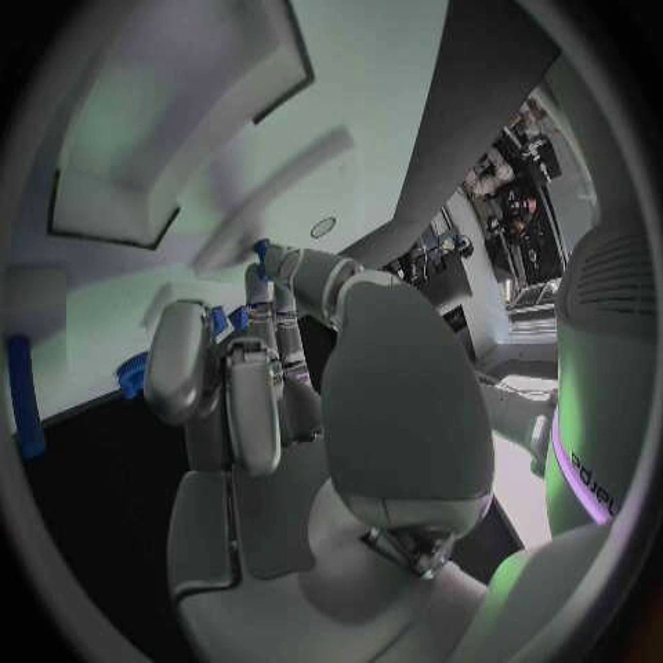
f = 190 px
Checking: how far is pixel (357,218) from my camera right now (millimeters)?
169 mm, roughly.
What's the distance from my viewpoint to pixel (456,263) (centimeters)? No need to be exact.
About 126 cm.
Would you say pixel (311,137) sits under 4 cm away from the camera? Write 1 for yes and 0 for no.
0
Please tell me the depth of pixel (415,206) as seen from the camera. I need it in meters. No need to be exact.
Roughly 0.23 m from the viewpoint.
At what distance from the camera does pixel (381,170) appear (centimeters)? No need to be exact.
Close to 11 cm.
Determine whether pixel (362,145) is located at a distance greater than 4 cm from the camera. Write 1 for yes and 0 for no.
1
